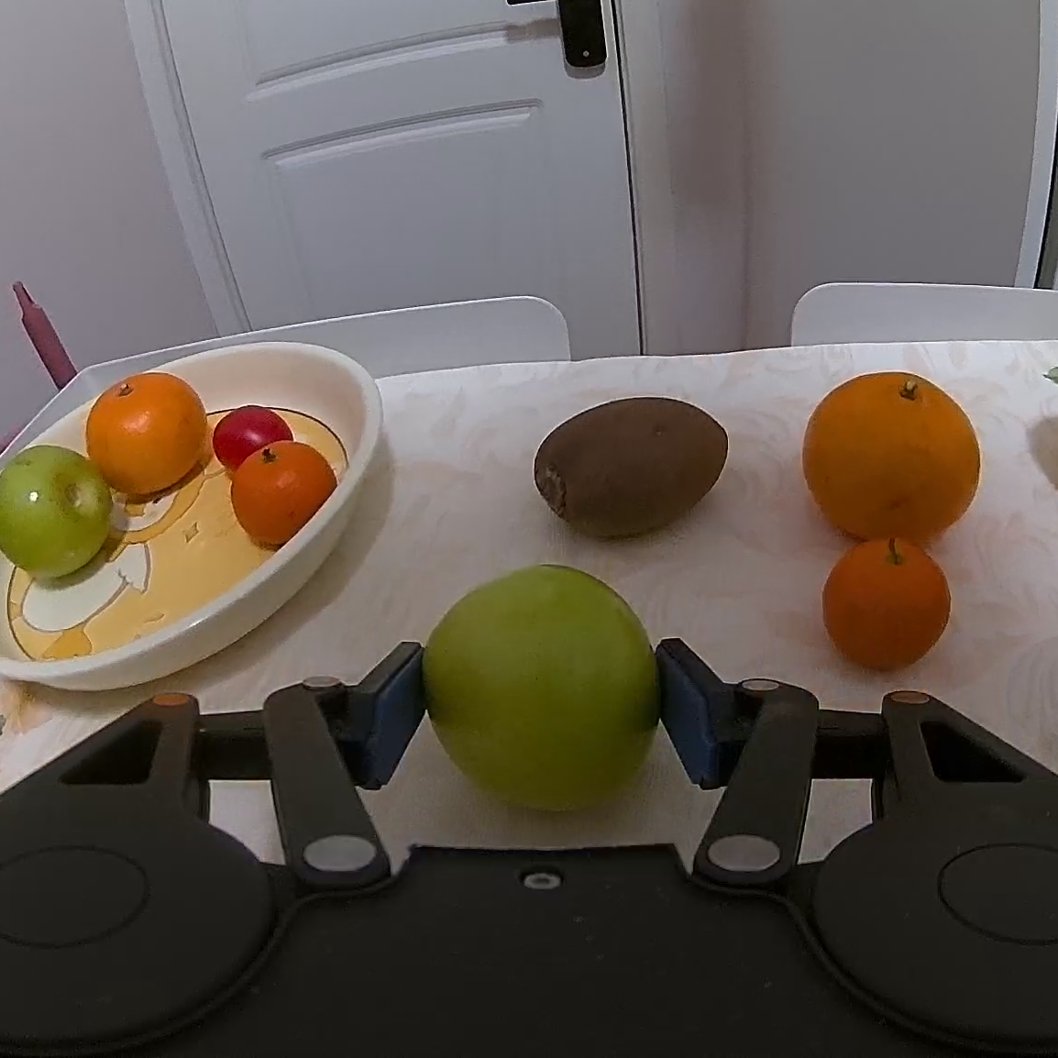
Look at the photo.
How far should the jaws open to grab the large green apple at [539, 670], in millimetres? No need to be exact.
46
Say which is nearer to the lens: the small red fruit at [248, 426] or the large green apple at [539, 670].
large green apple
